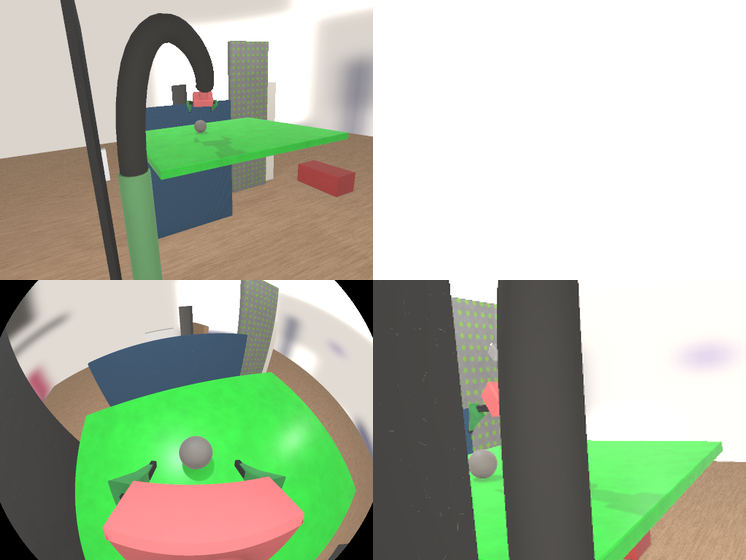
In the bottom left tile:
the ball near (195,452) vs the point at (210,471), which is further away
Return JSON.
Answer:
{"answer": "point at (210,471)"}
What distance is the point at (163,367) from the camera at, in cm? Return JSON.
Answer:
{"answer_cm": 60.9}
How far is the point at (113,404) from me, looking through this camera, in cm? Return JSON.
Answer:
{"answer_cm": 66.5}
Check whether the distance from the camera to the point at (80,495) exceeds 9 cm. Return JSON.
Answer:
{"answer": true}
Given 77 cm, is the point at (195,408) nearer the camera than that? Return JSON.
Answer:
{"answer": true}
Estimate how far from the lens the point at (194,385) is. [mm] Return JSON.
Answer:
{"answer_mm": 443}
